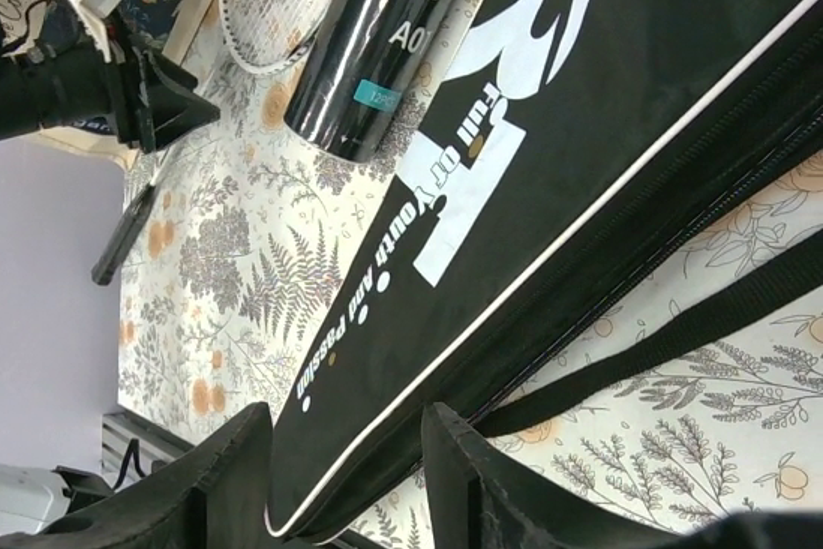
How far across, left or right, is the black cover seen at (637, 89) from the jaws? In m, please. Right 0.107m.
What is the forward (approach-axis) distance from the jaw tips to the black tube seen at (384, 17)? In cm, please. 27.6cm.
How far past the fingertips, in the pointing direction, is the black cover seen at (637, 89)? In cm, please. 12.3cm.
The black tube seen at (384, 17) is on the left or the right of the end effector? Right.
